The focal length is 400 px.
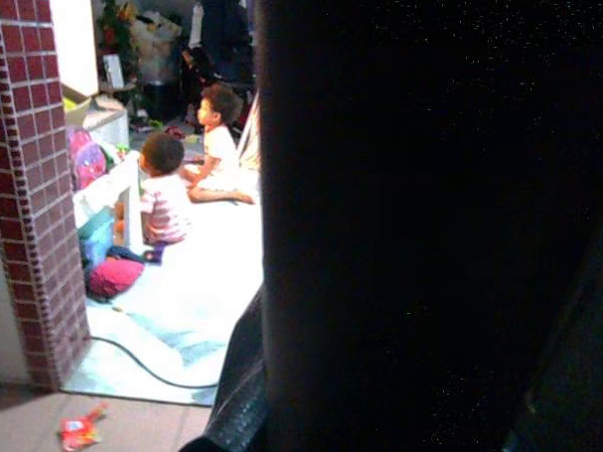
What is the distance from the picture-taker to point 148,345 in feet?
3.72

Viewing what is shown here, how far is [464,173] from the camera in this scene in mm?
48

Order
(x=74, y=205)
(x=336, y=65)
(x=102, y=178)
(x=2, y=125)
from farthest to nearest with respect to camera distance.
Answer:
1. (x=102, y=178)
2. (x=74, y=205)
3. (x=2, y=125)
4. (x=336, y=65)

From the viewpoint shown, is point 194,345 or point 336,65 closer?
point 336,65

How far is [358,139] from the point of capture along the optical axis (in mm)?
48

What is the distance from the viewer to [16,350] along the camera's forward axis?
92.2 cm

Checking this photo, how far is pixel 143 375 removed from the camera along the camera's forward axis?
104.5 cm

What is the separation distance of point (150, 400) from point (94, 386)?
144 millimetres

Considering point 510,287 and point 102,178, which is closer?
point 510,287

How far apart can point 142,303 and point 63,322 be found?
342mm

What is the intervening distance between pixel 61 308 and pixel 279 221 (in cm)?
104.6

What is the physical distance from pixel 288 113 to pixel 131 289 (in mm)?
1415

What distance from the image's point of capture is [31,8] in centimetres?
69.6

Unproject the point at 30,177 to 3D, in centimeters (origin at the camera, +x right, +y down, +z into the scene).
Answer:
(-51.2, -9.2, 75.5)

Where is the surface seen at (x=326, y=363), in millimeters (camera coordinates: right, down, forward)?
(4, 21, 61)

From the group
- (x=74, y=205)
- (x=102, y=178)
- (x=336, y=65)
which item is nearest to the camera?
(x=336, y=65)

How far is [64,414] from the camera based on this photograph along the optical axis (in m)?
0.92

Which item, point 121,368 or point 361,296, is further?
point 121,368

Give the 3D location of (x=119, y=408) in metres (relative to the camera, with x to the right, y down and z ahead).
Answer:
(-0.426, 0.428, 0.950)

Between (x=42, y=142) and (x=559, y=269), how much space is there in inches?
36.13

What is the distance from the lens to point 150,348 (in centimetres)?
112.8

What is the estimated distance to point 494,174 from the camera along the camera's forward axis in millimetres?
48
